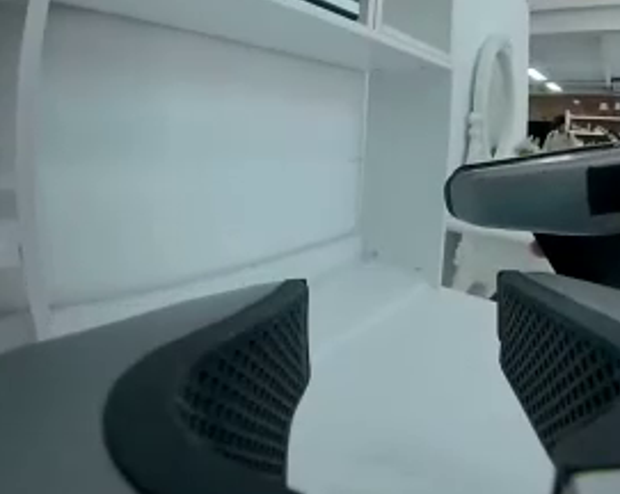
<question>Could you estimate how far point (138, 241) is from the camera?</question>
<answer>Around 57.1 cm</answer>
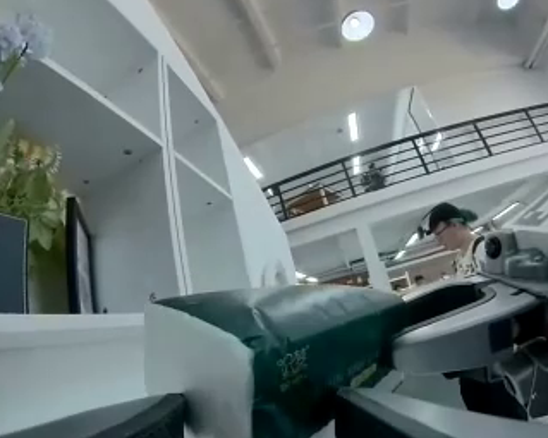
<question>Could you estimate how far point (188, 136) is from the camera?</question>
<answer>Around 85.2 cm</answer>
